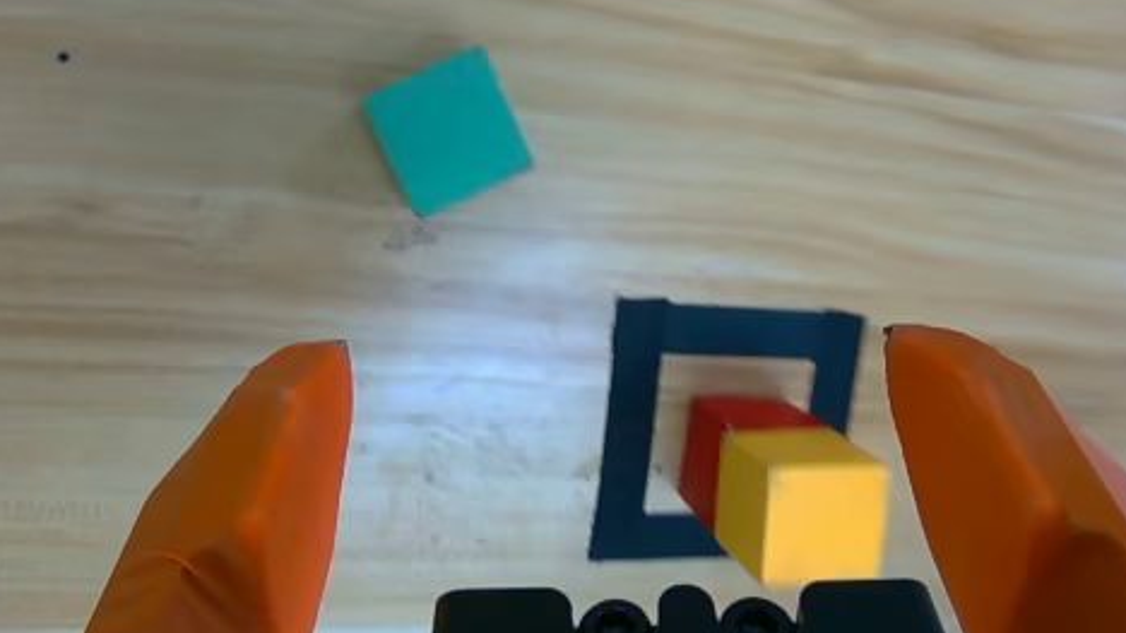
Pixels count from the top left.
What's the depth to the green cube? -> It's roughly 28.6 cm from the lens.
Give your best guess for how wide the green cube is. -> That'd be about 4.0 cm.
